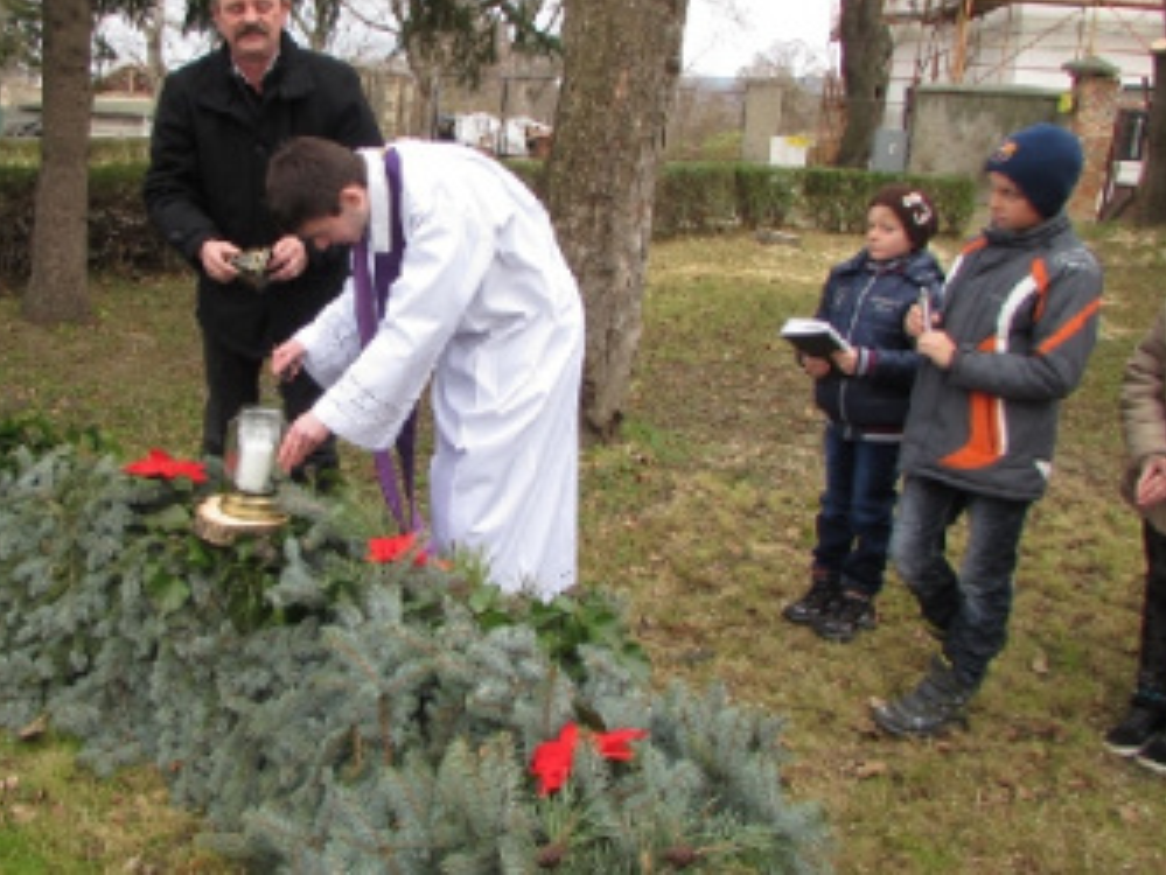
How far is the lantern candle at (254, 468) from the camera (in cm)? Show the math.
Edges: (253, 442), (253, 495)
True size ≈ 11.5 cm
Size in the image = 495 - 442 = 53 px
Focal length ≈ 1230 px
Distance from the camera = focal length × true size / size in the image = 1230 × 11.5 / 53 = 266.9 cm
